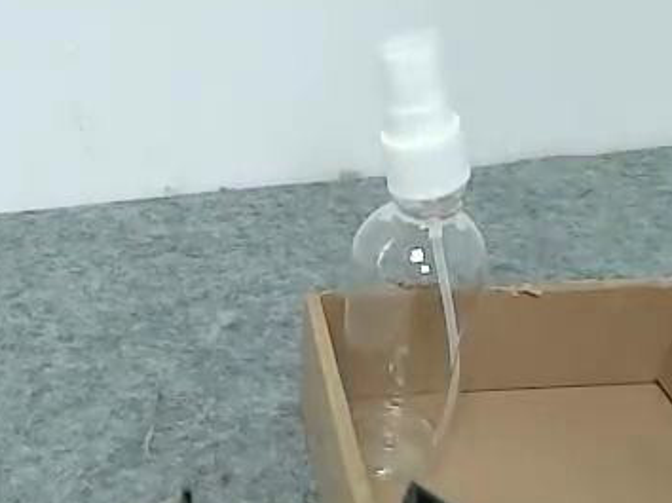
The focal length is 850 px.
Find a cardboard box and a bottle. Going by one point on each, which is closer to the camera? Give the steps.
Cardboard box: at (640, 445), depth: about 36.2 cm
Bottle: at (416, 270), depth: about 29.5 cm
Depths: 29.5 < 36.2
Answer: bottle
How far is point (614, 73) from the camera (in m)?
0.553
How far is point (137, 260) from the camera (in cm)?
46.6
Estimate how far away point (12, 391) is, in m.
0.386
